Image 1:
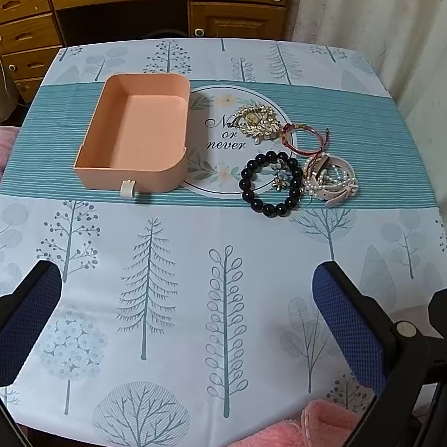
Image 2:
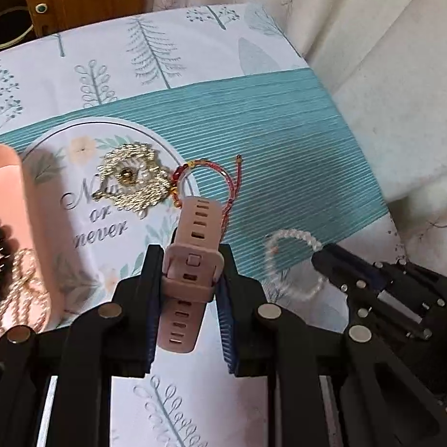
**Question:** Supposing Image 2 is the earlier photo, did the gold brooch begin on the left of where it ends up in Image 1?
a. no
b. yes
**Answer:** b

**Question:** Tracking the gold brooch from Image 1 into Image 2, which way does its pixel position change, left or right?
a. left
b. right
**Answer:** a

